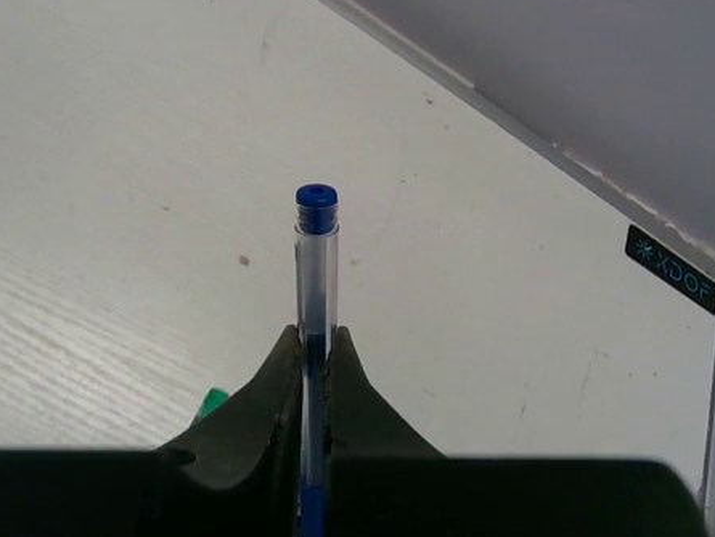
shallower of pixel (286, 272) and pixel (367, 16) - pixel (286, 272)
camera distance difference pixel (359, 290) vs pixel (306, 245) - 0.28 m
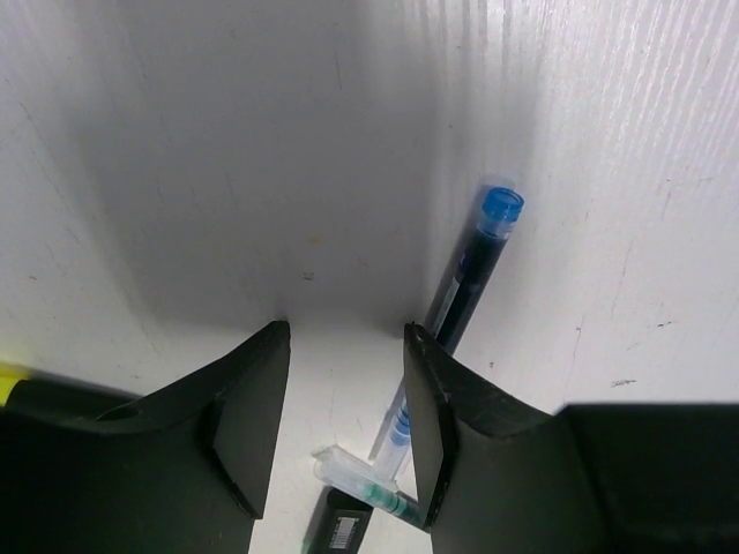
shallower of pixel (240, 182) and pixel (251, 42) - pixel (251, 42)
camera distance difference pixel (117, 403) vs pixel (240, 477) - 0.07 m
